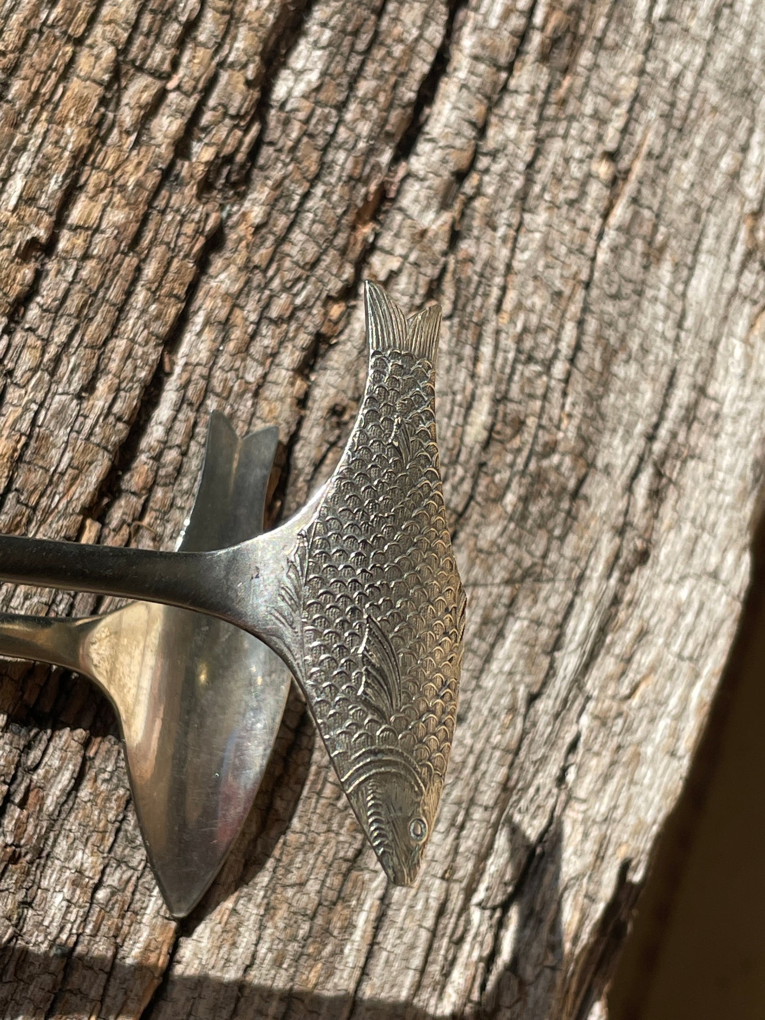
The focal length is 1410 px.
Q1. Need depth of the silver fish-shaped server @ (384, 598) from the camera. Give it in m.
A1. From the lens, the silver fish-shaped server @ (384, 598) is about 0.101 meters away.

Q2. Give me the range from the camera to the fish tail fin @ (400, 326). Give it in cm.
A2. The range from the camera to the fish tail fin @ (400, 326) is 10.8 centimeters.

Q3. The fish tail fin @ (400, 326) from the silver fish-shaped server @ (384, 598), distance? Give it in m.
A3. The silver fish-shaped server @ (384, 598) lies at a distance from the fish tail fin @ (400, 326) of about 0.022 meters.

